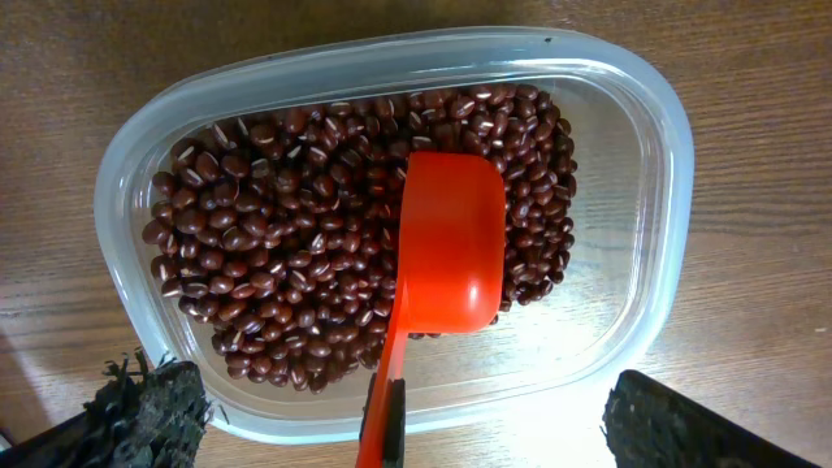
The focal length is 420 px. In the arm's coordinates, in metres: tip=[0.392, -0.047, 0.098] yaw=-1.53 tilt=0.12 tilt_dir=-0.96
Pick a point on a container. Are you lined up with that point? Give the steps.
Container: pixel (547, 359)
Spot straight below the gripper: (403, 323)
Offset right in the picture ≈ 0.085 m
Offset up in the picture ≈ -0.081 m
Picture right, in the arm's axes = (cos(yaw), sin(yaw)) = (cos(-1.53), sin(-1.53)) = (0.041, -0.999)
Picture up, in the arm's axes = (-sin(yaw), cos(yaw)) = (0.999, 0.041)
Move = offset right * picture right + offset up * picture up = 0.085 * (0.041, -0.999) + (-0.081) * (0.999, 0.041) = (-0.077, -0.088) m
New position = tip + move = (0.392, -0.047) + (-0.077, -0.088) = (0.315, -0.135) m
Length of the move = sqrt((-0.077)^2 + (-0.088)^2) = 0.117 m
Lined up (within 0.02 m)? 0.117 >= 0.02, so no
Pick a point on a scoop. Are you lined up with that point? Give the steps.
Scoop: pixel (451, 228)
Spot straight below the gripper: (403, 323)
Offset right in the picture ≈ 0.014 m
Offset up in the picture ≈ 0.025 m
Picture right, in the arm's axes = (cos(yaw), sin(yaw)) = (cos(-1.53), sin(-1.53)) = (0.041, -0.999)
Picture up, in the arm's axes = (-sin(yaw), cos(yaw)) = (0.999, 0.041)
Move = offset right * picture right + offset up * picture up = 0.014 * (0.041, -0.999) + 0.025 * (0.999, 0.041) = (0.026, -0.013) m
New position = tip + move = (0.392, -0.047) + (0.026, -0.013) = (0.418, -0.060) m
Length of the move = sqrt(0.026^2 + (-0.013)^2) = 0.029 m
Lined up (within 0.02 m)? 0.029 >= 0.02, so no
